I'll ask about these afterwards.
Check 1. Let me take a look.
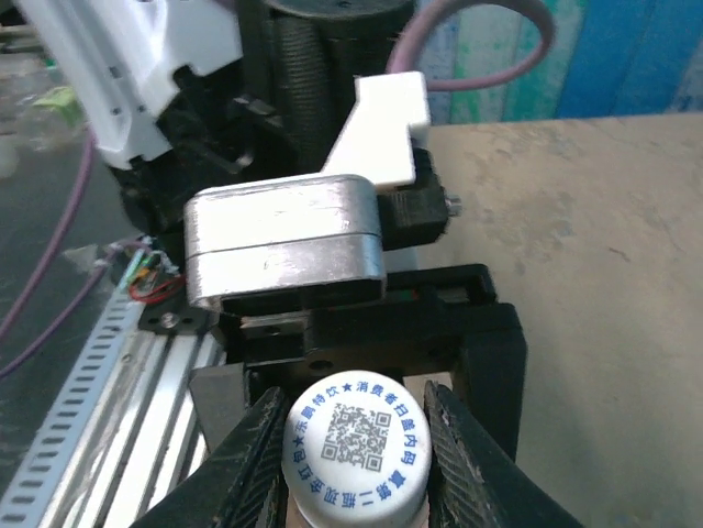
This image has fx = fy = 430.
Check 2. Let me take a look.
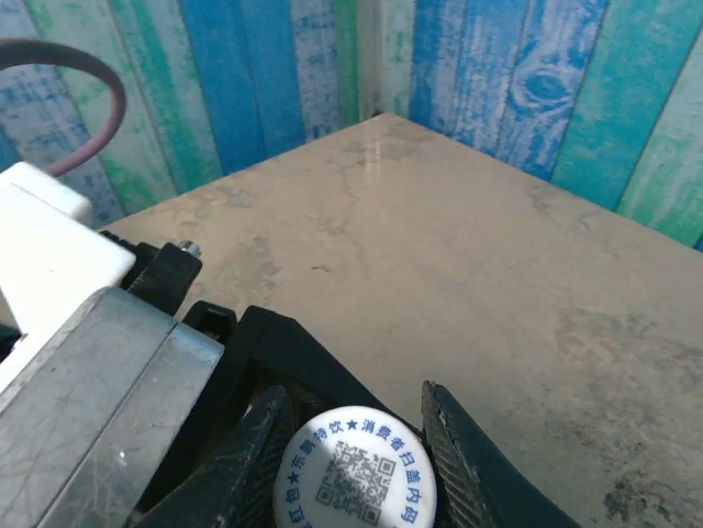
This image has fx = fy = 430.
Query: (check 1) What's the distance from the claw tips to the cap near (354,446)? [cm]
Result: About 1.5 centimetres.
